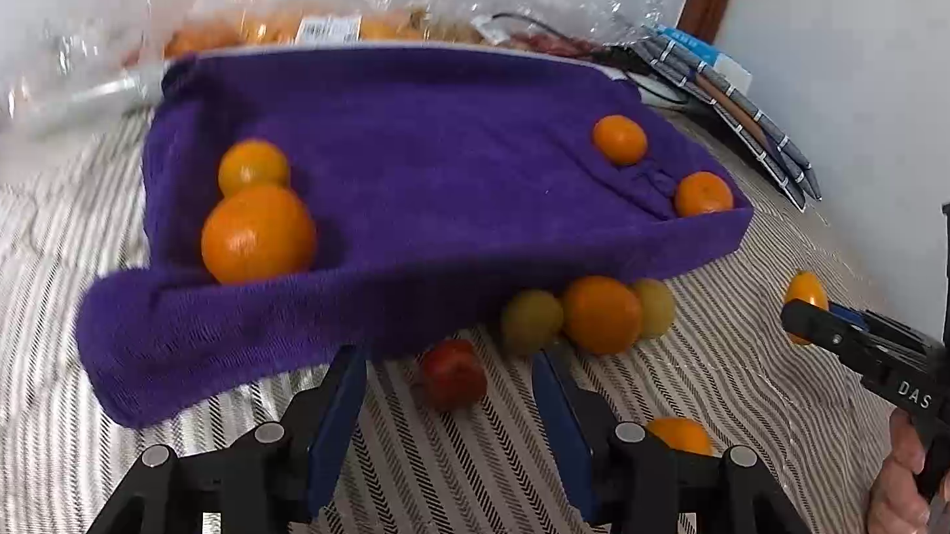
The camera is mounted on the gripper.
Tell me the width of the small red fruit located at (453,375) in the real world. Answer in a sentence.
To fit around the small red fruit located at (453,375), the fingers should spread 23 millimetres.
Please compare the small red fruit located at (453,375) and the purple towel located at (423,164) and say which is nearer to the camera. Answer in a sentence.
Comparing the small red fruit located at (453,375) and the purple towel located at (423,164), the smaller distance from the camera belongs to the small red fruit.
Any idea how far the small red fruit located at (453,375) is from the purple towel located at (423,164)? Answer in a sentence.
The actual distance between the small red fruit located at (453,375) and the purple towel located at (423,164) is close to 132 millimetres.
